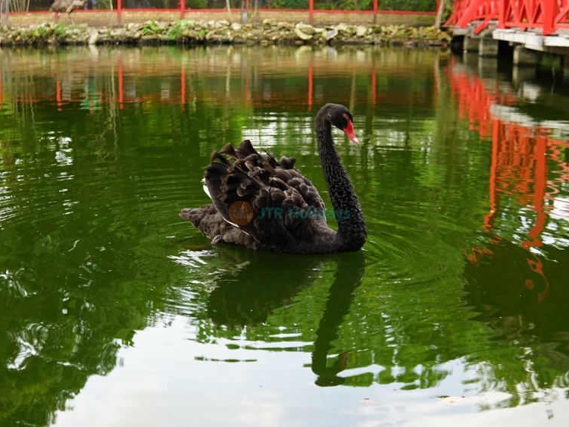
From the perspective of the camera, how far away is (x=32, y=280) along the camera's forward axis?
438 cm

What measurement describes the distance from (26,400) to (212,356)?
0.83 meters

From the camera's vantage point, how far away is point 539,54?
66.9 feet

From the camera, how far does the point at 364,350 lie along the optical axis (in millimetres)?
3560

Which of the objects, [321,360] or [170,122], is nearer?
[321,360]

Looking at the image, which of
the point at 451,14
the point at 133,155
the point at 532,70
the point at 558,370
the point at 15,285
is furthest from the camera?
the point at 451,14

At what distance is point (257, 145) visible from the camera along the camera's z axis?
26.4 ft

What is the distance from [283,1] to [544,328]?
94.0 feet

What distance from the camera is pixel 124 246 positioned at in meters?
4.90

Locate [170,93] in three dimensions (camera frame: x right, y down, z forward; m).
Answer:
(-1.91, -2.00, 12.70)

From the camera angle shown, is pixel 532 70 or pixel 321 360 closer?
pixel 321 360

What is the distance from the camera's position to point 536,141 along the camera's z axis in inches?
327

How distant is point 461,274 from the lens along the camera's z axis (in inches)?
174

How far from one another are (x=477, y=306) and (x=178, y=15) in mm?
28590

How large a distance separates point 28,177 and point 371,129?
431 cm

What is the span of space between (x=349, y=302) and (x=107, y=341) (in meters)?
1.30

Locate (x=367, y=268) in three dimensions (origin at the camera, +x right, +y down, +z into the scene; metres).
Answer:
(0.50, 0.33, 4.58)

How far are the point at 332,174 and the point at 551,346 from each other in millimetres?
1764

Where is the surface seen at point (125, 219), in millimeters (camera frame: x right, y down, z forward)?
(-1140, 43, 5441)

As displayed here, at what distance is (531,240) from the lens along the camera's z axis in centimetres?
502

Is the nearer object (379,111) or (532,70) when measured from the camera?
(379,111)

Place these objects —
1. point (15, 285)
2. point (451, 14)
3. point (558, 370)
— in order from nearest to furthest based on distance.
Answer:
point (558, 370)
point (15, 285)
point (451, 14)

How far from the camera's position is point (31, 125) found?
31.3 ft
